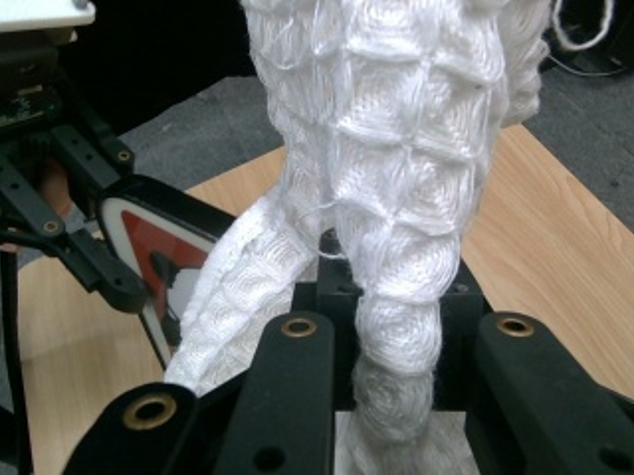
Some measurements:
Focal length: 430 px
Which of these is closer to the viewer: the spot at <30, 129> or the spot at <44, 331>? The spot at <30, 129> is closest.
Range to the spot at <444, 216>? Roughly 7.5cm from the viewpoint.
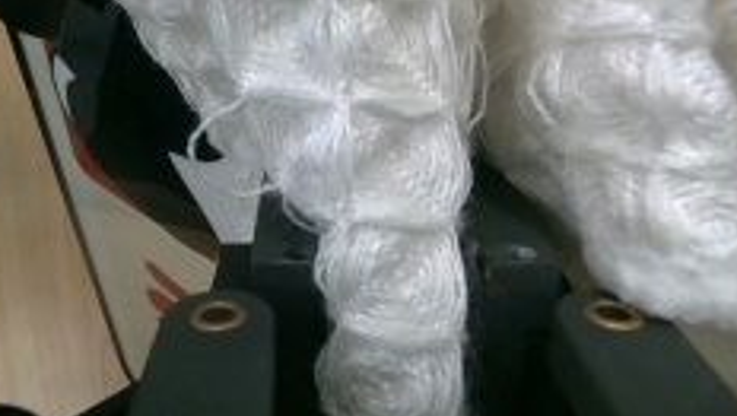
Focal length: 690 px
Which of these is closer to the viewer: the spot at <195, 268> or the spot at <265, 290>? The spot at <265, 290> is closest.
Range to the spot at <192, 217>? Roughly 16.9cm from the viewpoint.
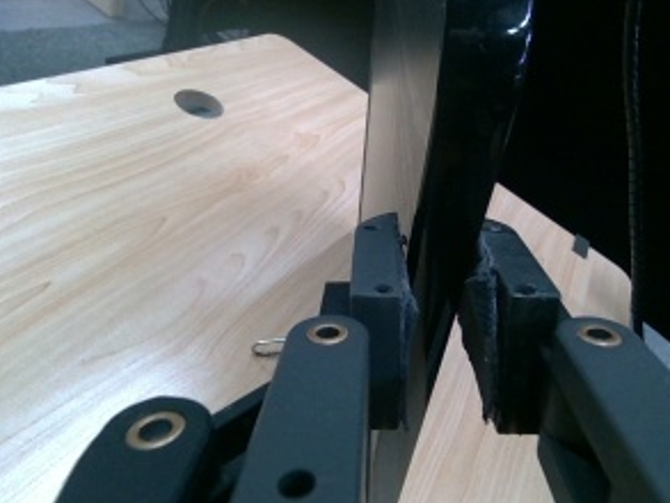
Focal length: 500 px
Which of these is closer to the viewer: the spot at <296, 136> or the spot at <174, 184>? The spot at <174, 184> is closest.
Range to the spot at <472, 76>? Roughly 7.0cm from the viewpoint.
